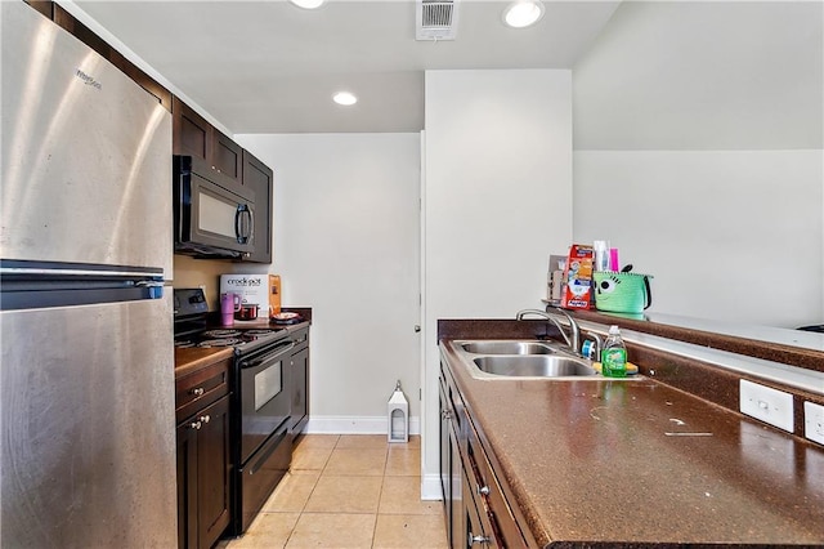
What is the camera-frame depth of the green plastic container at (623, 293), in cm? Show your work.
Edge pixels: (594, 293), (651, 293)
True size across the view ≈ 26.9 cm
Apparent size = 651 - 594 = 57 px
Focal length ≈ 380 px
Depth = focal length × true size / apparent size = 380 × 26.9 / 57 = 179.3 cm
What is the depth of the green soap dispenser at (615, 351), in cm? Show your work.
Edge pixels: (614, 325), (613, 377)
True size across the view ≈ 18.0 cm
Apparent size = √((614 - 613)² + (377 - 325)²) = 52 px
Depth = focal length × true size / apparent size = 380 × 18.0 / 52 = 131.5 cm
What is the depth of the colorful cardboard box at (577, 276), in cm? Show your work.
Edge pixels: (579, 244), (577, 310)
True size across the view ≈ 33.1 cm
Apparent size = √((579 - 577)² + (310 - 244)²) = 66 px
Depth = focal length × true size / apparent size = 380 × 33.1 / 66 = 190.6 cm
